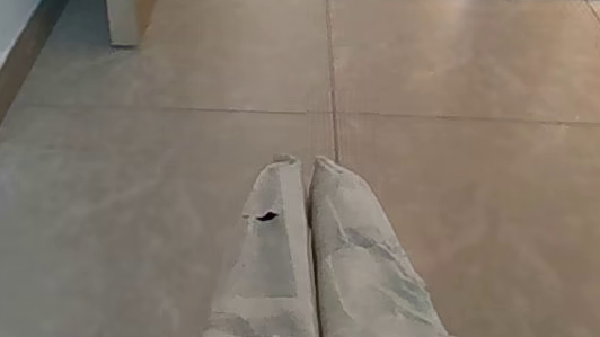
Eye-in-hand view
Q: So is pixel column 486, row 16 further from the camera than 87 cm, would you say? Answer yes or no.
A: Yes.
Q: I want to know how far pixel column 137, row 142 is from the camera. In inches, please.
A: Around 50 in.
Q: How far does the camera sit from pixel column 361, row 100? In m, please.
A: Around 1.42 m.
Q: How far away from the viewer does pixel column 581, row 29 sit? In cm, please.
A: Around 170 cm.
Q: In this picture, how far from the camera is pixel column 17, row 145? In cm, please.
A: Around 124 cm.
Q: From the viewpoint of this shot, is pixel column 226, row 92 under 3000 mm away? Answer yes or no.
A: Yes.
